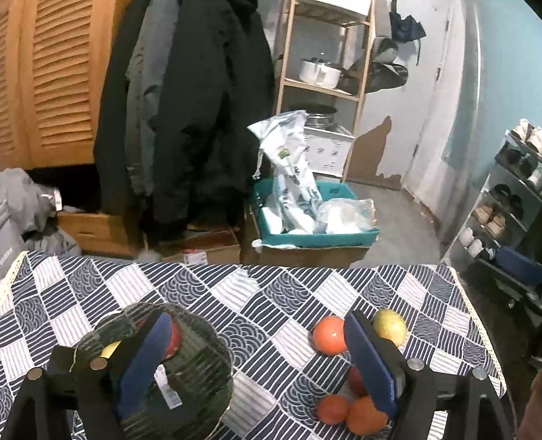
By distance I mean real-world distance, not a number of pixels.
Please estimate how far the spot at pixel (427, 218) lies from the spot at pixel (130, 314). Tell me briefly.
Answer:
Roughly 1.962 meters in a straight line.
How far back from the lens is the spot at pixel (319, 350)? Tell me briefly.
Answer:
Estimated at 0.356 meters.
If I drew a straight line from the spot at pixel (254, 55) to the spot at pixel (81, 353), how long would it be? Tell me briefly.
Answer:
Just about 0.845 meters.
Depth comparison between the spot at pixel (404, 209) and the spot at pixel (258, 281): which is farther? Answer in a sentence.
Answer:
My answer is the spot at pixel (404, 209).
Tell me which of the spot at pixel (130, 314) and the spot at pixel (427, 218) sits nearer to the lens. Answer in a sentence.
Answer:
The spot at pixel (130, 314) is nearer.
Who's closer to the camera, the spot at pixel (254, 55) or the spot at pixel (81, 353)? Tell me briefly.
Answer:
Should be the spot at pixel (81, 353).
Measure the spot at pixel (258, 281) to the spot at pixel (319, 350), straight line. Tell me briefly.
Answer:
approx 0.170 meters
